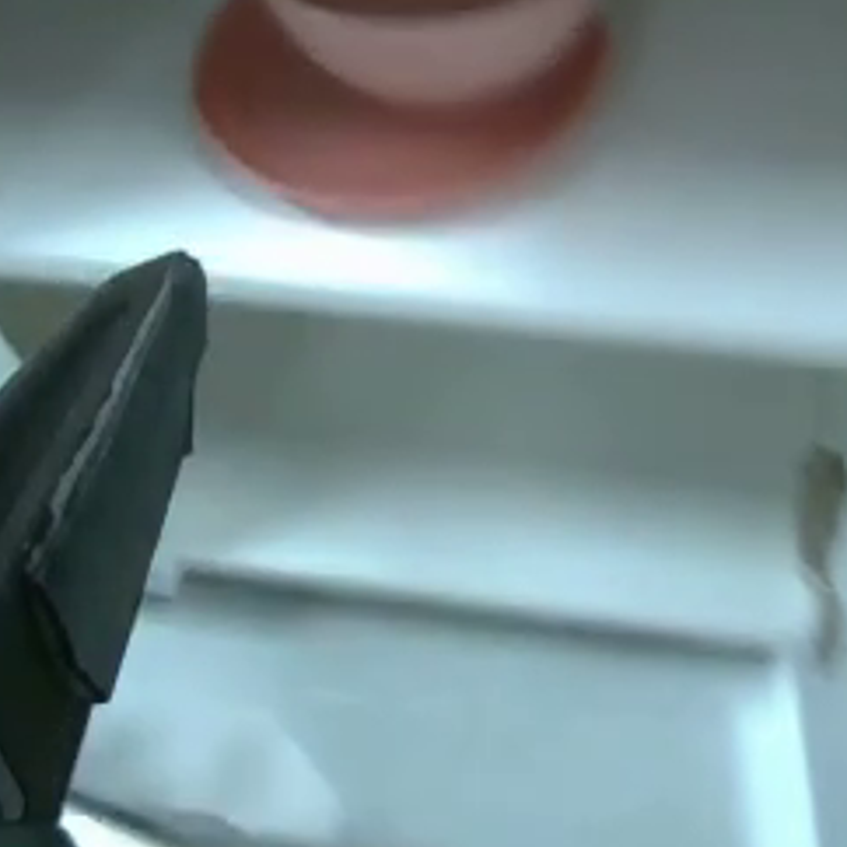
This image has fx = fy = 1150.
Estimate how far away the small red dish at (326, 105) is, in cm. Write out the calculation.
True size ≈ 16.1 cm
Opposite edges: (195, 93), (568, 130)
Apparent size = √((568 - 195)² + (130 - 93)²) = 375 px
Distance = focal length × true size / apparent size = 1150 × 16.1 / 375 = 49.4 cm
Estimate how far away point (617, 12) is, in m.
0.54
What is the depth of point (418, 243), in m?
0.46
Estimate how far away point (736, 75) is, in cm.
50.7
